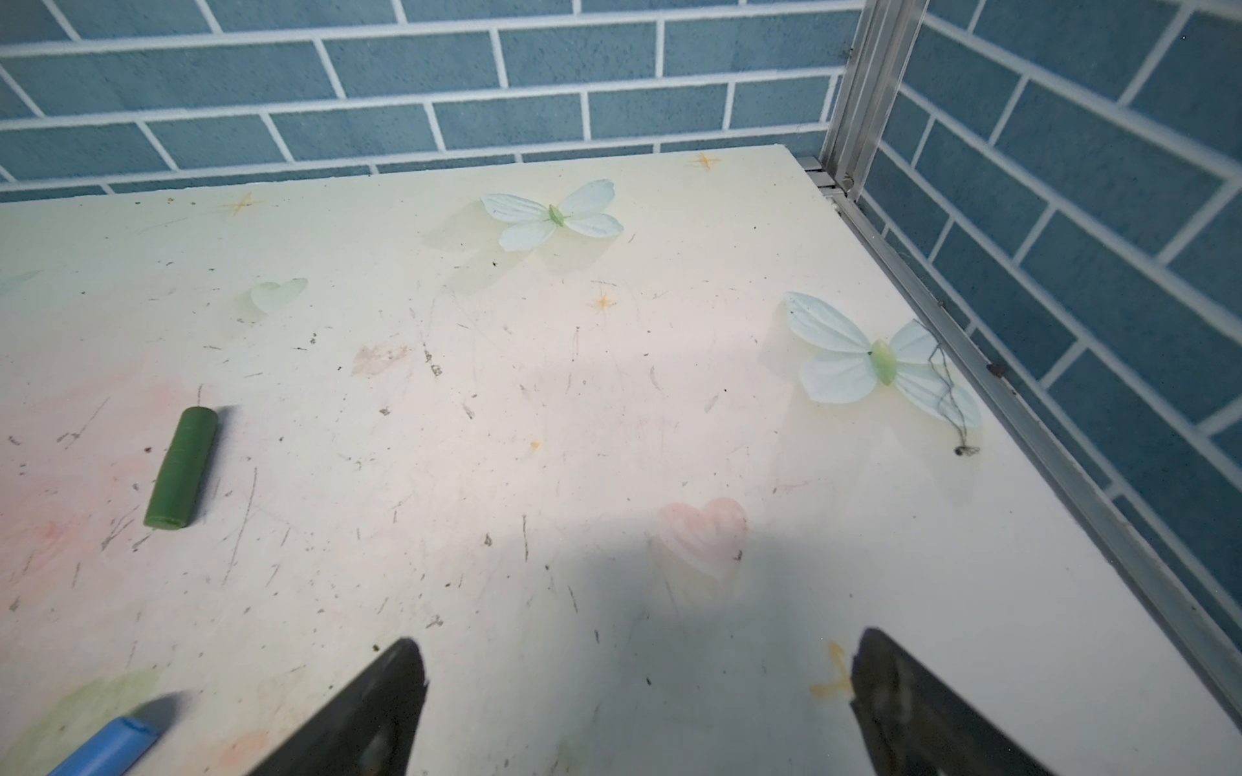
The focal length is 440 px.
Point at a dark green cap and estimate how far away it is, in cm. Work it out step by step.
Pixel: (180, 471)
Edges: (165, 529), (203, 406)
Size in pixels = √((203 - 165)² + (529 - 406)²) = 129 px
Real size ≈ 5.8 cm
Depth = focal length · real size / size in pixels = 440 · 5.8 / 129 = 19.8 cm
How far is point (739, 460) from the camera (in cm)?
20.2
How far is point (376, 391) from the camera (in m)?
0.228
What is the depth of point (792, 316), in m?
0.263
